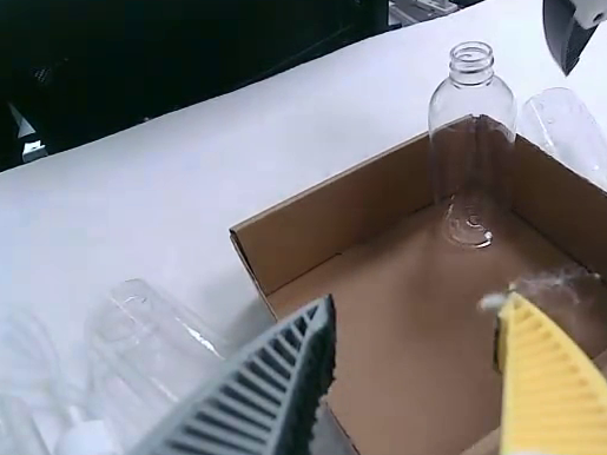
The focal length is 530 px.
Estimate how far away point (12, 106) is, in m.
0.61
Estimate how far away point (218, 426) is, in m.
0.09
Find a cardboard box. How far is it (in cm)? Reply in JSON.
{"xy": [415, 391], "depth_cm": 24.8}
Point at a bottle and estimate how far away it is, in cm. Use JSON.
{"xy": [473, 111], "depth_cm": 24.9}
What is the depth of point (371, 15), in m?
0.69
